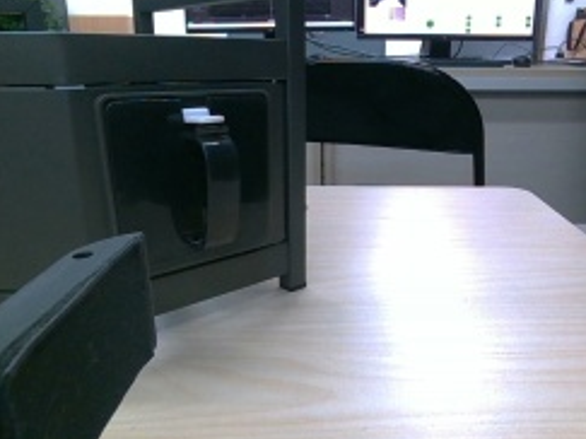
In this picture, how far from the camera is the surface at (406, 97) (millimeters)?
963 millimeters.
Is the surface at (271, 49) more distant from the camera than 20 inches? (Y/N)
N.
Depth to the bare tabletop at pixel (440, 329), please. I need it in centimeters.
25.4 centimeters.
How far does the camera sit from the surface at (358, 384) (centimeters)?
20.9 centimeters.
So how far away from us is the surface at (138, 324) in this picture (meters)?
0.092 meters.
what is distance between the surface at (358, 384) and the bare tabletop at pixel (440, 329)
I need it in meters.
0.066 meters.
